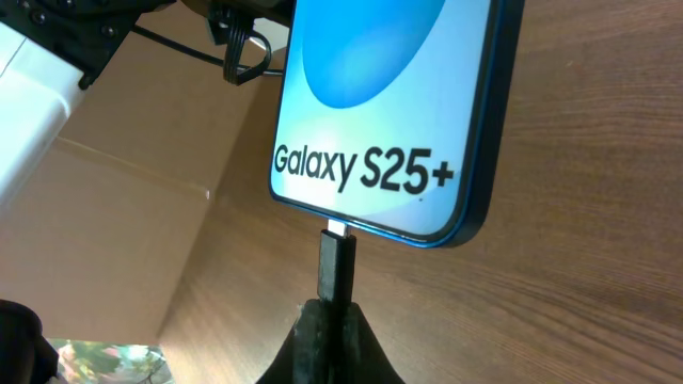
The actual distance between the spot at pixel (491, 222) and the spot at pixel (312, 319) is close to 12 in.
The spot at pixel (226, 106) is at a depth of 34 in.
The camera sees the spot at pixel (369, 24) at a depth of 3 in.
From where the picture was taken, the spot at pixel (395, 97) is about 3 in away.
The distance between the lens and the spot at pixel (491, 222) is 13 in.
